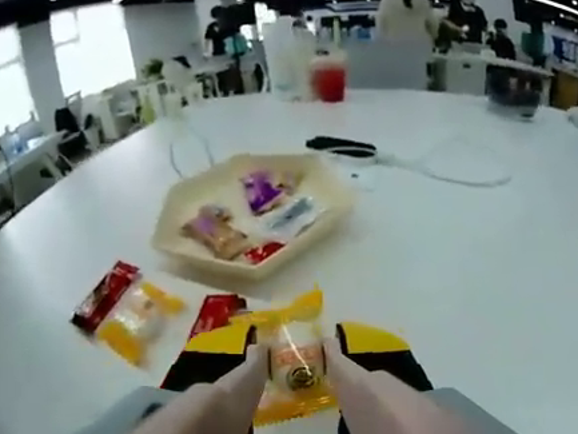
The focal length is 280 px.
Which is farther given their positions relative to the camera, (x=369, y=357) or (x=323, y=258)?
(x=323, y=258)

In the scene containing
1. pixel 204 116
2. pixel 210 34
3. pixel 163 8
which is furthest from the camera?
pixel 163 8

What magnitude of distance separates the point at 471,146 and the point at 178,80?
343.7 centimetres

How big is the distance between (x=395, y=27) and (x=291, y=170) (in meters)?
2.12

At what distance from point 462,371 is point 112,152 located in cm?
84.1

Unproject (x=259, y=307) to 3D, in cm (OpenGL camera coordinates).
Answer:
(-2.3, -7.3, -21.7)

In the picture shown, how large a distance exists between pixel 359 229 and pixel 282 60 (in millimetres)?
645

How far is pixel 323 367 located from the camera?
0.339ft

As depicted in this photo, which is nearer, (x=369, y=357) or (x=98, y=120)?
(x=369, y=357)

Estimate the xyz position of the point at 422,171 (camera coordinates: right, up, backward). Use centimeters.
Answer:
(18.2, 5.9, -35.0)

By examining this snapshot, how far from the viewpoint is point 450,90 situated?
207.5 centimetres

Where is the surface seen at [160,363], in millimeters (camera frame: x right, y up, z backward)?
(-97, -114, -179)

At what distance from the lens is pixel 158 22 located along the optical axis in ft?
14.56

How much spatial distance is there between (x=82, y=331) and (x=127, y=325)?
7.5 cm

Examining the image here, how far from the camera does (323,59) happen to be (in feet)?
2.14

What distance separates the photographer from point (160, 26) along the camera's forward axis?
453.1cm

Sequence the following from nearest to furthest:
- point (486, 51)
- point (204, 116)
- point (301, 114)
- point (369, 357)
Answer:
point (369, 357)
point (301, 114)
point (204, 116)
point (486, 51)

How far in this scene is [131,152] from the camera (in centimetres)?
61.3

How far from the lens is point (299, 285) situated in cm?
23.1

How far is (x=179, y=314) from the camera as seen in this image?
21.6 cm

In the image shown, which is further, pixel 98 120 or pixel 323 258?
pixel 98 120

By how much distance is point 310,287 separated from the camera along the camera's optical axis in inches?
8.94

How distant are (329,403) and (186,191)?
30.7 centimetres
